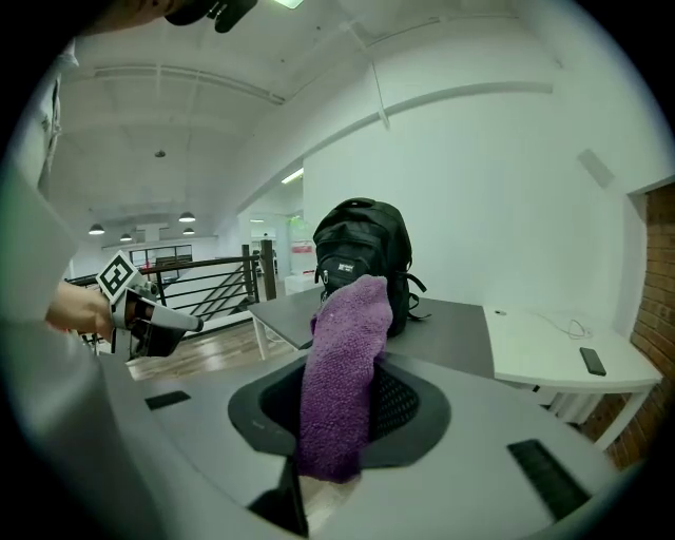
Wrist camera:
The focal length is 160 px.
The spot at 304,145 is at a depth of 1492 mm.
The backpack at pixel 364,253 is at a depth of 447 mm.
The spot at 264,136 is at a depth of 2139 mm.
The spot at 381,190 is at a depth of 1063 mm.
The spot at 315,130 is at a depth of 1352 mm.
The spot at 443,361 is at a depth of 378 mm.
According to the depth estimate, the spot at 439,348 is 439 mm from the camera.
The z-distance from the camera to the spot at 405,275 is 547 mm.
